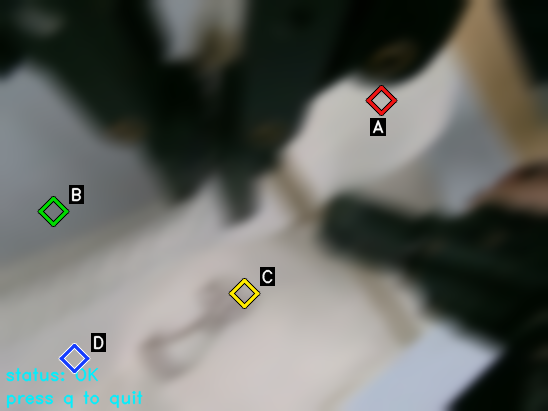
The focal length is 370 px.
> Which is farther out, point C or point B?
point C
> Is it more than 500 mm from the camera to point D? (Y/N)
N
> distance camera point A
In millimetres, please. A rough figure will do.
146 mm
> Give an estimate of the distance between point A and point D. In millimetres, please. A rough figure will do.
220 mm
